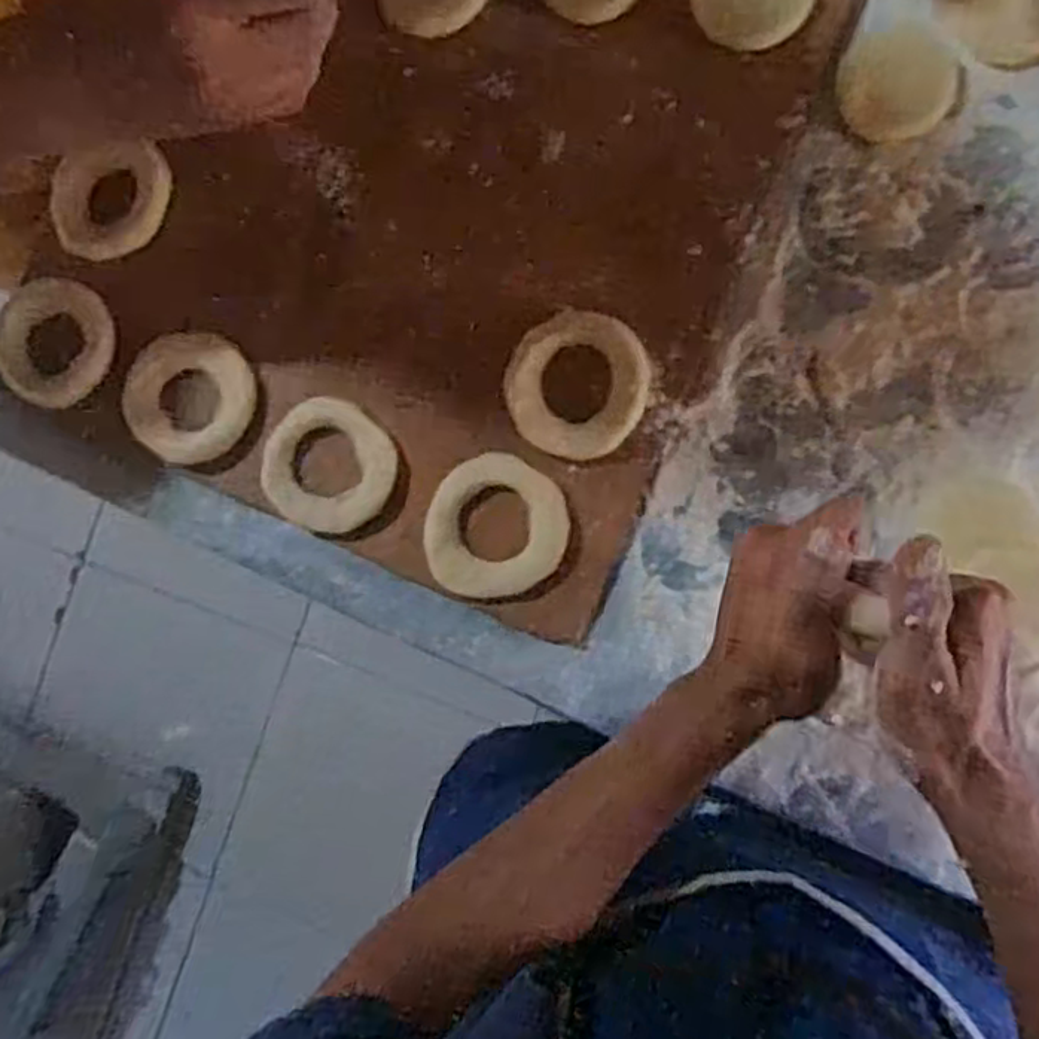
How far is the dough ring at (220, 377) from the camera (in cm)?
59.3
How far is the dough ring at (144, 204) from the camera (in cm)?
59.4
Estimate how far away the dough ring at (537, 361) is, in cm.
54.4
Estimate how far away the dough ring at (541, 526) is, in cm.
54.8
